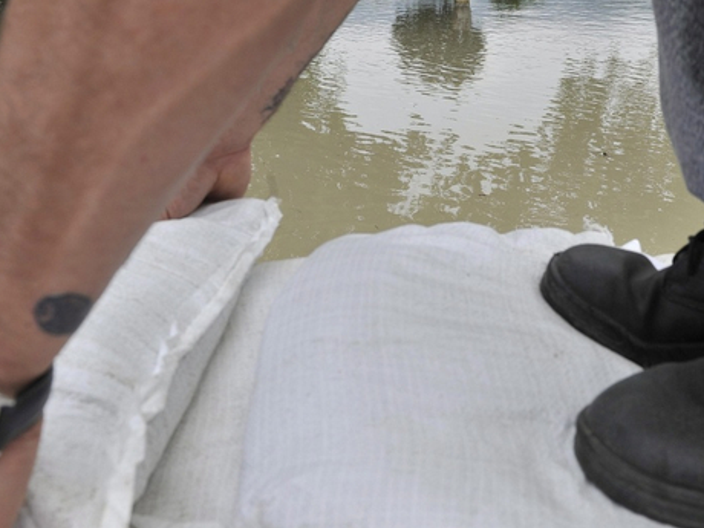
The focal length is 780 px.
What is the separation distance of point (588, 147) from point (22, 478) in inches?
78.8

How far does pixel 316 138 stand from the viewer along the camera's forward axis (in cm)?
219

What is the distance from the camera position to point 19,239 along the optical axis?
433mm

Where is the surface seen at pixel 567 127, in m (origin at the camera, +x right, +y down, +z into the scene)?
(0.67, -0.42, 2.39)

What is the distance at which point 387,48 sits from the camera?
354cm

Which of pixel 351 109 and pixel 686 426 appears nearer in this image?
pixel 686 426

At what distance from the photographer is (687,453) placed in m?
0.60

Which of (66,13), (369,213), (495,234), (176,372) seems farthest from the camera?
(369,213)

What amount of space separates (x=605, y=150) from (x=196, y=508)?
1816mm

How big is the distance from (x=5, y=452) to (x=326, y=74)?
8.41ft

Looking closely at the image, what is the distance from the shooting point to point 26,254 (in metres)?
0.43

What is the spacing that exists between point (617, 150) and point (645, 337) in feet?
4.96

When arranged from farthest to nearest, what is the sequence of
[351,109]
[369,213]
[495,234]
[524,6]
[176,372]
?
[524,6]
[351,109]
[369,213]
[495,234]
[176,372]

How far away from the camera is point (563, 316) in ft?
3.03

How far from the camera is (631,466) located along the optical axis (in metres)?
0.61

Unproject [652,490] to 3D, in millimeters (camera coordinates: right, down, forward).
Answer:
(236, 178, 597)

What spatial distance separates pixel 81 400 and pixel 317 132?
1.65 m

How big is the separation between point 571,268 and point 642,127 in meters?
1.69

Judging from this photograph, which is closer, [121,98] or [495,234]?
[121,98]

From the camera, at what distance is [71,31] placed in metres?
0.40

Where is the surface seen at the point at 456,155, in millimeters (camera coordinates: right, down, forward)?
(285, -294, 2108)

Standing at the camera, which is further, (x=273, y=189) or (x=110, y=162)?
(x=273, y=189)

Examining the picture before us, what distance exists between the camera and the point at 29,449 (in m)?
0.51
